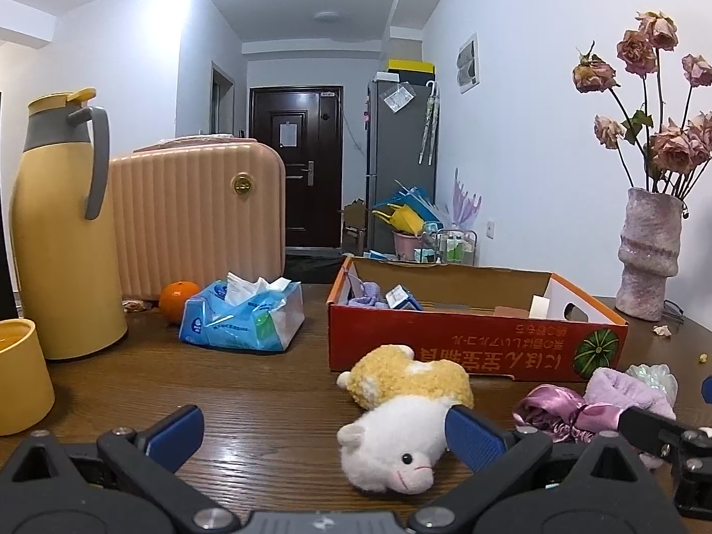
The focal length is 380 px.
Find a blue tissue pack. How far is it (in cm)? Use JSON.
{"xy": [244, 313], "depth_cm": 41.0}
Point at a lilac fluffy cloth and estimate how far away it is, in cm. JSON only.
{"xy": [627, 390], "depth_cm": 24.7}
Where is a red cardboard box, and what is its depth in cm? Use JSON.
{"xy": [475, 344], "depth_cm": 34.0}
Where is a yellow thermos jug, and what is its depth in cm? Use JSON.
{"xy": [67, 230], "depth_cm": 33.1}
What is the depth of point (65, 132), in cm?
31.1
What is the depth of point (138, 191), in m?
0.48
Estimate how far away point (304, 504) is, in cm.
21.4
